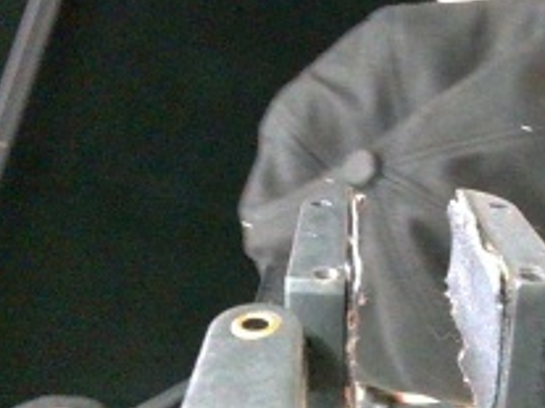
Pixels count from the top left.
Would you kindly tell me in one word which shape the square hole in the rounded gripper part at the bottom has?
Round
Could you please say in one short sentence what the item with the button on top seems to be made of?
It seems to be made of fabric.
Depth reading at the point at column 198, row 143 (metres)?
1.28
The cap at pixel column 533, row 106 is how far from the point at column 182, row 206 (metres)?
1.11
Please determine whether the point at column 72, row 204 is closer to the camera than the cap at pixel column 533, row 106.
No
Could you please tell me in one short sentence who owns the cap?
I can't tell from the photo who owns it.
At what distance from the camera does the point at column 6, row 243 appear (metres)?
1.22
